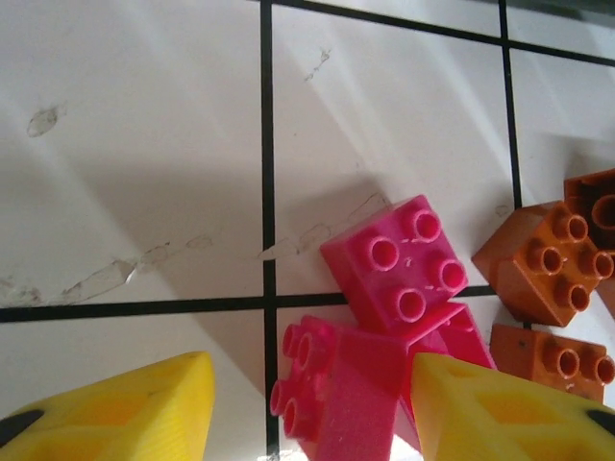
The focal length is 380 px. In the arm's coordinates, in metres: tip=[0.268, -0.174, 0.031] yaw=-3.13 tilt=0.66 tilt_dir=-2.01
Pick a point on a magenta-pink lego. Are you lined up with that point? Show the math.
Magenta-pink lego: at (338, 398)
Spot straight below the gripper: (311, 371)
Offset right in the image: about 0.004 m
Offset up in the image: about -0.004 m
Image right, in the arm's axes = (cos(yaw), sin(yaw)) = (cos(-3.13), sin(-3.13)) = (-1.000, -0.012)
Image up, in the arm's axes = (-sin(yaw), cos(yaw)) = (0.012, -1.000)
Move = offset right * image right + offset up * image up = 0.004 * (-1.000, -0.012) + (-0.004) * (0.012, -1.000) = (-0.004, 0.004) m
New position = tip + move = (0.268, -0.174) + (-0.004, 0.004) = (0.264, -0.170) m
Distance to move = sqrt((-0.004)^2 + 0.004^2) = 0.006 m
Lined up (within 0.02 m)? 0.006 < 0.02, so yes
